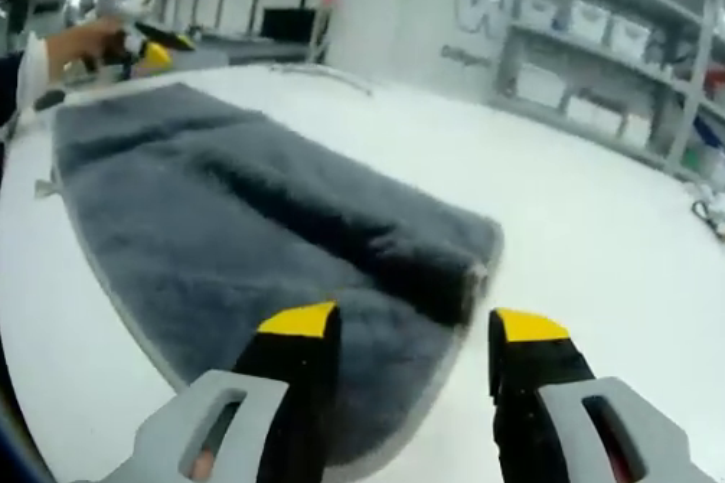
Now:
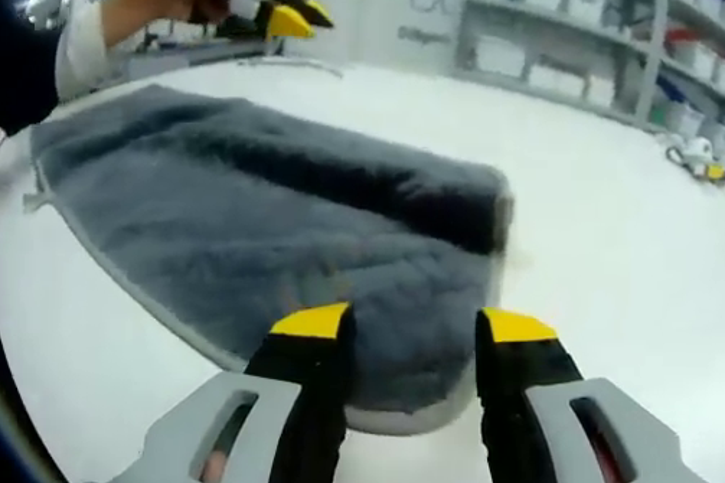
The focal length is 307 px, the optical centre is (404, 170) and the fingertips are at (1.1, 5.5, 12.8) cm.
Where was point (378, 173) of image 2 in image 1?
[353, 224]
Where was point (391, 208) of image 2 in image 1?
[362, 261]
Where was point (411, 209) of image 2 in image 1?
[380, 267]
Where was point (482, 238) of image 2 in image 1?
[449, 307]
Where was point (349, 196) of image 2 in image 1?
[325, 241]
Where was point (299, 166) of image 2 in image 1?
[282, 203]
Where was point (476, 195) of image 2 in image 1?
[446, 264]
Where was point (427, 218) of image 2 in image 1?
[395, 278]
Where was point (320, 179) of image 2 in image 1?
[301, 220]
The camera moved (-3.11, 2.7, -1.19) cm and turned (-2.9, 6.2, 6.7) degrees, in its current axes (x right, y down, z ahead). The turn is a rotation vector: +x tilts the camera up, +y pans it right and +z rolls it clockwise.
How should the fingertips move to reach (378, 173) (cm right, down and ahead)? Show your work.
Match in image 1: (353, 224)
Lens distortion: small
Without the rotation = (353, 224) rotated by (2.9, -6.2, -6.7) degrees = (325, 217)
Shift in x = 325 - 378 = -53 px
Pixels from centre = 325 - 404 = -79 px
Depth = (focal length * move right - pixels from centre * move ahead) / shift = (307 * (-3.11) - (-79) * (-1.19)) / (-53) = (-954.77 - 94.01) / (-53) = -1048.78 / (-53) = 19.8 cm
Right of the camera = (x - centre x) * depth / focal length = (378 - 404) * 19.8 / 307 = -1.7 cm
Down from the camera = (y - centre y) * depth / focal length = (173 - 170) * 19.8 / 307 = 0.2 cm
From the fingertips = (right, down, depth) - fingertips = (-1.7, 0.2, 19.8) - (1.1, 5.5, 12.8) = (-2.8, -5.3, 7.0) cm
Would closing now pinch that exact spot? no
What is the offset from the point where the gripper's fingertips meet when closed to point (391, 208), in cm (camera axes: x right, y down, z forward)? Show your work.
Match in image 1: (362, 261)
Lens distortion: small
Without the rotation = (362, 261) rotated by (2.9, -6.2, -6.7) degrees = (339, 252)
Shift in x = 339 - 391 = -52 px
Pixels from centre = 339 - 404 = -65 px
Depth = (focal length * move right - pixels from centre * move ahead) / shift = (307 * (-3.11) - (-65) * (-1.19)) / (-52) = (-954.77 - 77.35) / (-52) = -1032.12 / (-52) = 19.8 cm
Right of the camera = (x - centre x) * depth / focal length = (391 - 404) * 19.8 / 307 = -0.8 cm
Down from the camera = (y - centre y) * depth / focal length = (208 - 170) * 19.8 / 307 = 2.5 cm
From the fingertips = (right, down, depth) - fingertips = (-0.8, 2.5, 19.8) - (1.1, 5.5, 12.8) = (-1.9, -3.0, 7.0) cm
Would closing now pinch that exact spot? no
